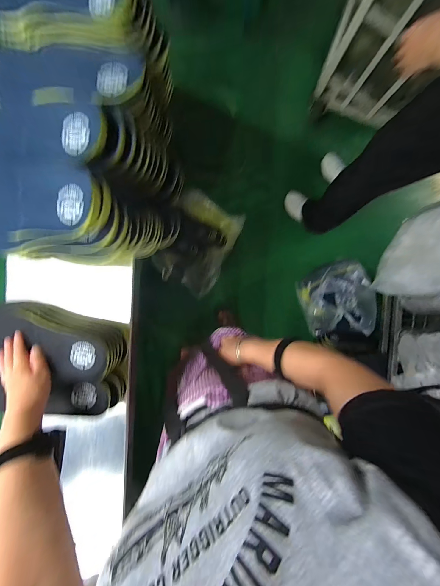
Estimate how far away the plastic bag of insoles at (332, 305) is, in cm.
108.2
